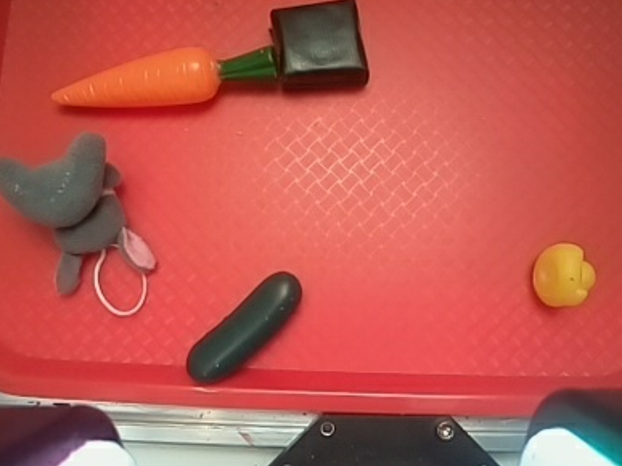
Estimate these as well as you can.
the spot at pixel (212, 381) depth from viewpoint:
27.5 centimetres
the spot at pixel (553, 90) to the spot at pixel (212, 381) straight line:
25.0 centimetres
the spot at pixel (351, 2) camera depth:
28.9 centimetres
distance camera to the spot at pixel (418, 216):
29.5 centimetres
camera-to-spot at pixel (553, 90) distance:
30.2 centimetres
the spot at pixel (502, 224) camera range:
29.3 centimetres
